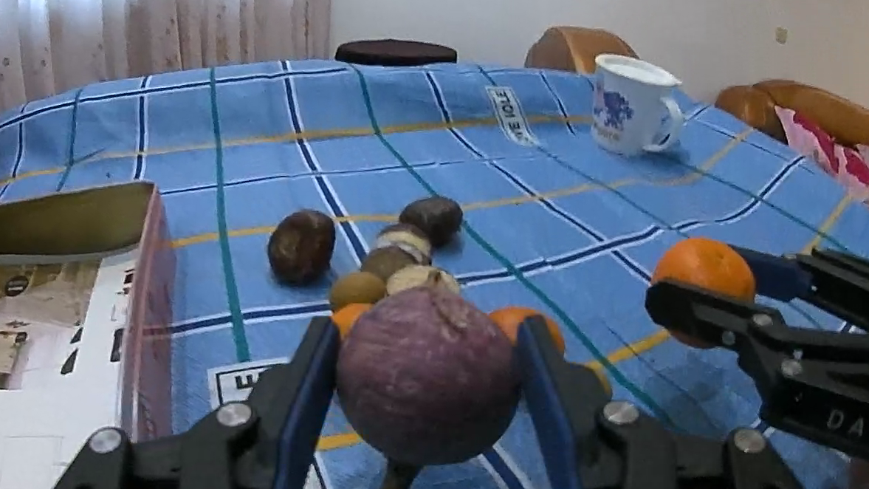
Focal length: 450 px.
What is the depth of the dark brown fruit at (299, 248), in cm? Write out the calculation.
Physical span ~ 4.0 cm
Opposite edges: (293, 284), (307, 210)
Span in pixels = sqrt((307 - 293)**2 + (284 - 210)**2) = 75 px
Distance from the camera = focal length * physical span / span in pixels = 450 * 4.0 / 75 = 24.0 cm
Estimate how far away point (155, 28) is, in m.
1.145
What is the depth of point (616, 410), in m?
0.076
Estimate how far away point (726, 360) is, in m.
0.192
